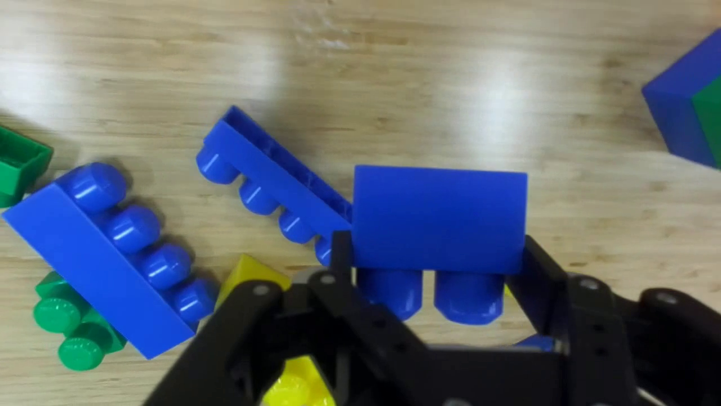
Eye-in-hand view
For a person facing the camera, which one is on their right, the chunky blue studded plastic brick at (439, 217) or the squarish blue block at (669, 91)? the chunky blue studded plastic brick
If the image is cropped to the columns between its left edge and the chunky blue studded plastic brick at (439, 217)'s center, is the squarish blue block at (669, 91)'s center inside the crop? no
